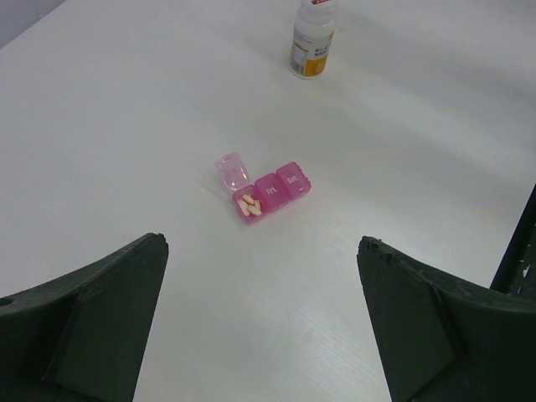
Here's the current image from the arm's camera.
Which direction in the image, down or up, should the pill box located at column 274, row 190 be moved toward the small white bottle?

up

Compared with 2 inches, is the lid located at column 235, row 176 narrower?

yes

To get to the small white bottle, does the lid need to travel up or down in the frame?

up

